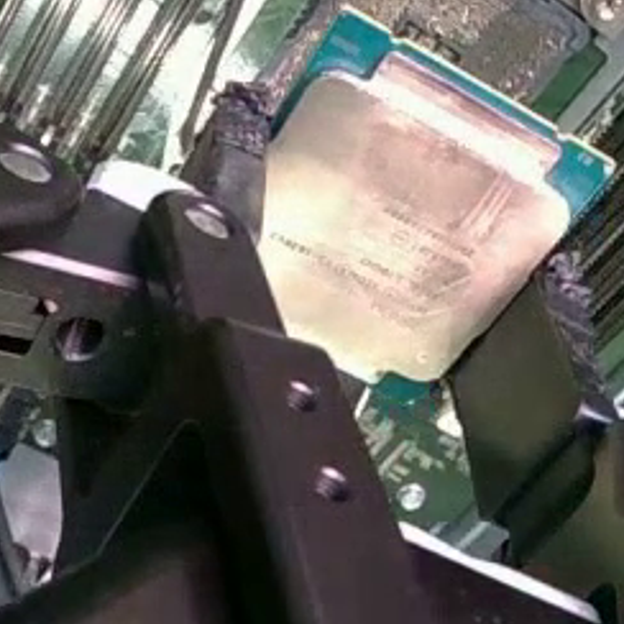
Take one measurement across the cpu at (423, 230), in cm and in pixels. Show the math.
Actual size ~ 4.2 cm
Edge pixels: (269, 138), (519, 288)
Apparent size = sqrt((519 - 269)**2 + (288 - 138)**2) = 292 px
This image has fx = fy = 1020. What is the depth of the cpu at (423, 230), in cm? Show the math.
Distance from the camera = focal length * actual size / apparent size = 1020 * 4.2 / 292 = 14.7 cm
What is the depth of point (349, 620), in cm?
6.7
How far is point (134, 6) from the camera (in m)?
0.203
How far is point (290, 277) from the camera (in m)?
0.149
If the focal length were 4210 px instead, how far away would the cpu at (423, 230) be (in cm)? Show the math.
Distance from the camera = focal length * actual size / apparent size = 4210 * 4.2 / 292 = 60.6 cm
